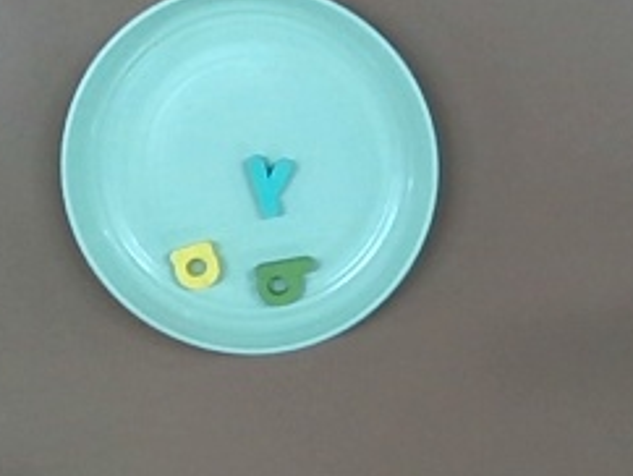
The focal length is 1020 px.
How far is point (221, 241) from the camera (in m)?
0.559
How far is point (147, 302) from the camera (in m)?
0.550
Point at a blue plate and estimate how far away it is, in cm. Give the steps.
Location: (247, 153)
Edge pixels: (61, 167), (438, 167)
Size in the image = 438 - 61 = 377 px
Physical size: about 19.8 cm
Distance = focal length * physical size / size in the image = 1020 * 19.8 / 377 = 53.6 cm
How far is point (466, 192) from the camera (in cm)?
56.1
